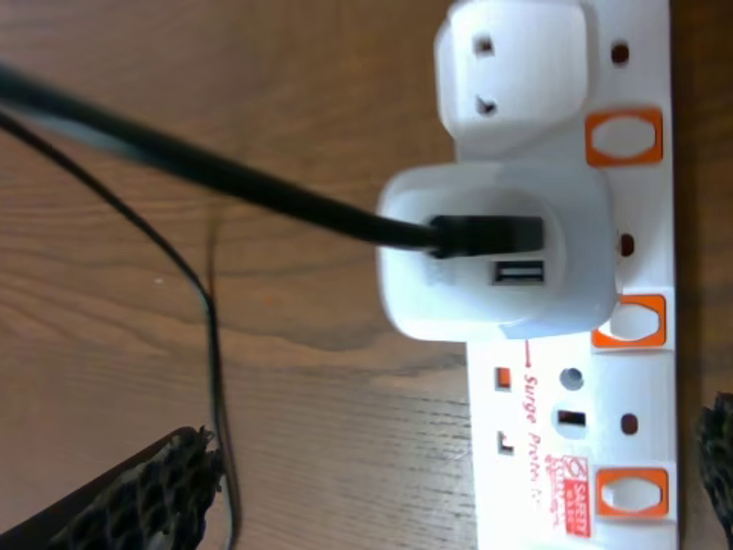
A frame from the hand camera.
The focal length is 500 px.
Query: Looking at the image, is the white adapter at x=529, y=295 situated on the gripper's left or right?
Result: right
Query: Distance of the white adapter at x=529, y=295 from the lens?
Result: around 4.9 inches
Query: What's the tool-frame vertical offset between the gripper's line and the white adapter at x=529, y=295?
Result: 0.6 inches up
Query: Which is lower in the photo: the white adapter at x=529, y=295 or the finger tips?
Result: the finger tips
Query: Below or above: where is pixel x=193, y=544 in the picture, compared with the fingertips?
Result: below
